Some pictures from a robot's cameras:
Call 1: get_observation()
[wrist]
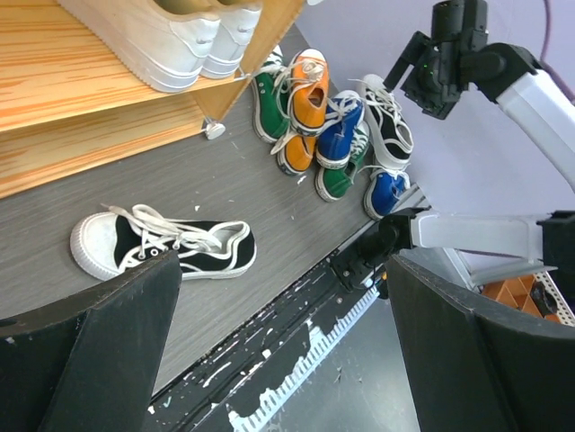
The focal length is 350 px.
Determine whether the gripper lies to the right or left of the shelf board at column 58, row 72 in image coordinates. Right.
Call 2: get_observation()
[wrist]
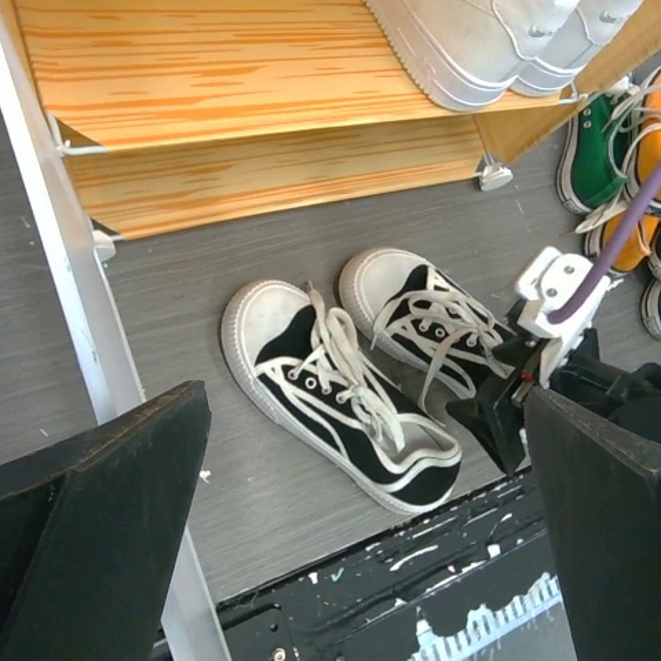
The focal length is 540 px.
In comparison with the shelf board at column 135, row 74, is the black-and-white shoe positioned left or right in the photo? Right.
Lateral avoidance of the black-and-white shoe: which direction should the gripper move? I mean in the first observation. Right.
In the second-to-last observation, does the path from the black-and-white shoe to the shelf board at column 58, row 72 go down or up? Up.
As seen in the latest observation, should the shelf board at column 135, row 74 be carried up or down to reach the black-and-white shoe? Down.
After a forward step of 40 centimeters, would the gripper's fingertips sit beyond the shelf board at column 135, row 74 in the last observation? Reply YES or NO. YES.
